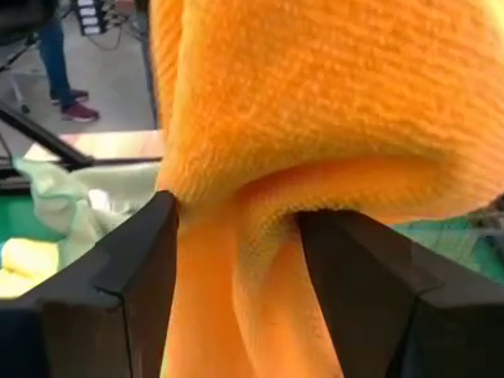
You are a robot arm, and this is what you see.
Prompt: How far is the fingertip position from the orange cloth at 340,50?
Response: 4.9 cm

